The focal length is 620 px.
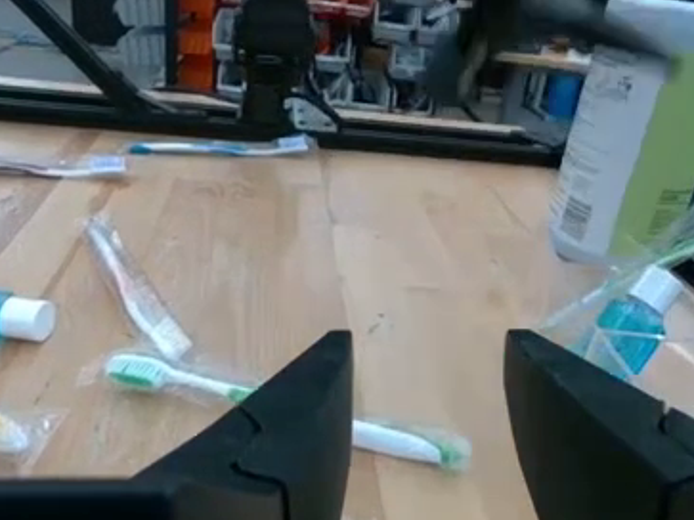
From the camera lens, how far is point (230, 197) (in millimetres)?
561

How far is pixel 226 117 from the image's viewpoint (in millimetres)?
717

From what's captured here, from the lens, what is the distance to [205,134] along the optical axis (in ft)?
2.303

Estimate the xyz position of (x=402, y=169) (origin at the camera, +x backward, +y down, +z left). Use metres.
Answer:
(-0.686, -0.101, -0.063)

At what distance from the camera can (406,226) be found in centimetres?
55.0

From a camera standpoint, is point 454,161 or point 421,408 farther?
point 454,161

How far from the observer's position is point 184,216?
51.3 centimetres

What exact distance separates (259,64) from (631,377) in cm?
51.7

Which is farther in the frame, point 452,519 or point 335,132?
point 335,132

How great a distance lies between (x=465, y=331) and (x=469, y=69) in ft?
0.605

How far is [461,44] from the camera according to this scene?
0.287 m

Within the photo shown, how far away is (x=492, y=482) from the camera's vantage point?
29.7cm

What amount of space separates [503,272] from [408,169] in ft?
0.766

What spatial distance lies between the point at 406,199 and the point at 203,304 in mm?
268

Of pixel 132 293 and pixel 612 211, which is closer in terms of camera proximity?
pixel 132 293

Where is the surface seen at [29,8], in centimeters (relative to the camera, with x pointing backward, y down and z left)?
(-63.5, -25.8, 32.5)

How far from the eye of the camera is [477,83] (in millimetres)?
299

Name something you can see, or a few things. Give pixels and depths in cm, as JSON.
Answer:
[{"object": "cup", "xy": [652, 331], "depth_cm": 31.3}]
